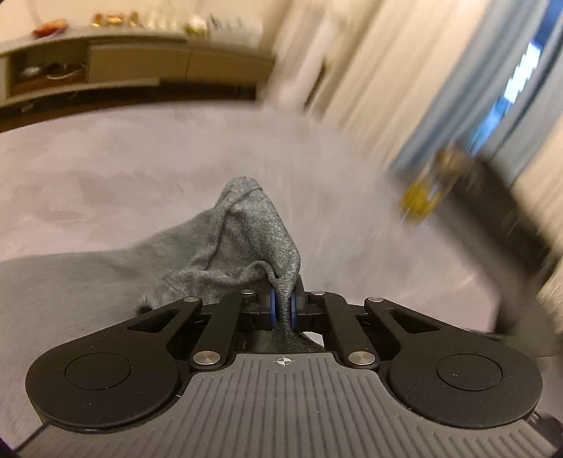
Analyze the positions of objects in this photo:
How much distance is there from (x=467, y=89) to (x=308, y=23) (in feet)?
3.579

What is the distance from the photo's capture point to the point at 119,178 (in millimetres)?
293

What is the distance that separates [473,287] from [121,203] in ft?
2.077

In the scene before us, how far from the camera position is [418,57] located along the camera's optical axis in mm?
1196

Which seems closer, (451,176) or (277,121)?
(451,176)

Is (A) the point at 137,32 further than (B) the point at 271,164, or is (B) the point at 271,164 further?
(A) the point at 137,32

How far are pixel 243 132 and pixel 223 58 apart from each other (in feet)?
3.787

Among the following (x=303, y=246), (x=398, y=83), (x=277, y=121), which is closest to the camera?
(x=303, y=246)

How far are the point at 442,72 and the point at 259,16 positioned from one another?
1.289 m

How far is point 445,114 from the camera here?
47.25 inches

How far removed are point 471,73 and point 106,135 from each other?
170.3 centimetres

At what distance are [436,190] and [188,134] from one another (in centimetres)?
47.8

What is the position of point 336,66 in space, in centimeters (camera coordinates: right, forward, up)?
(37.3, 161.0, 111.0)

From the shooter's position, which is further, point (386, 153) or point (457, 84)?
point (386, 153)

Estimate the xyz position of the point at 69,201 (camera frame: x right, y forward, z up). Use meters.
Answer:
(-0.259, 0.237, 0.024)

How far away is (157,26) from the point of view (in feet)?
3.531

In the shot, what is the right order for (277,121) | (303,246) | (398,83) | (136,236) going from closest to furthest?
(136,236) → (303,246) → (277,121) → (398,83)

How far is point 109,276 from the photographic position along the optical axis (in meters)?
0.206

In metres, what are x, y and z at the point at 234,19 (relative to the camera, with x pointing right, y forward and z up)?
(-0.339, 1.384, 1.394)

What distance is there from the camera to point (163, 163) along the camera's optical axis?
342 millimetres

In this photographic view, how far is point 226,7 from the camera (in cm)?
128.0

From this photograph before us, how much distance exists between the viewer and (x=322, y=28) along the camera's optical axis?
134.8 centimetres

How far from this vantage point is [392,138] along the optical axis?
1.494 metres
